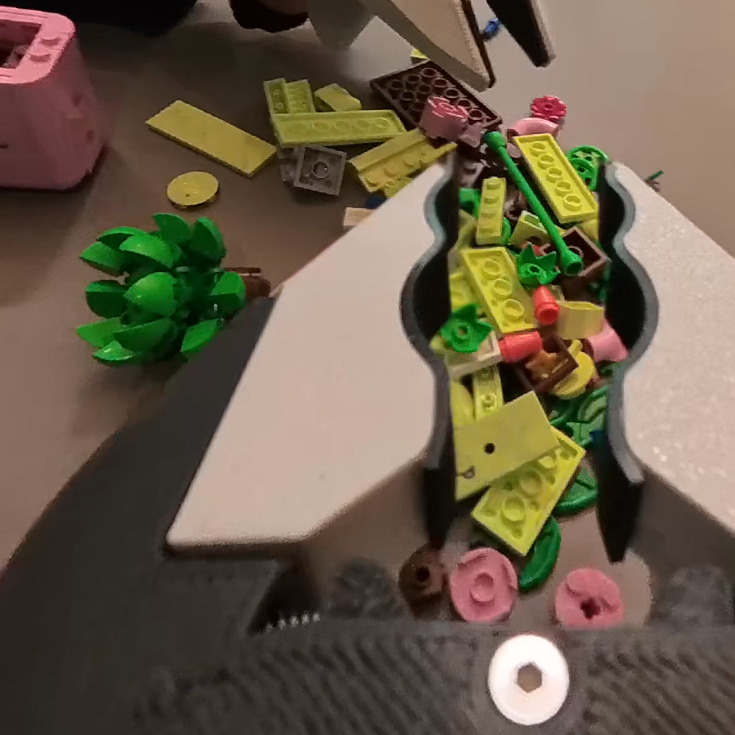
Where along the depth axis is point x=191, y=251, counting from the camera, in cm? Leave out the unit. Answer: 19
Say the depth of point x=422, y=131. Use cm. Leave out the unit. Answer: 24
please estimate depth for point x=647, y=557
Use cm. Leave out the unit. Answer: 8
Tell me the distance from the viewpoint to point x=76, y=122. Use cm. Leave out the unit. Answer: 23
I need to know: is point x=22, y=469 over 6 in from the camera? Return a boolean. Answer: true
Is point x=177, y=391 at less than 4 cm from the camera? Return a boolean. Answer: false
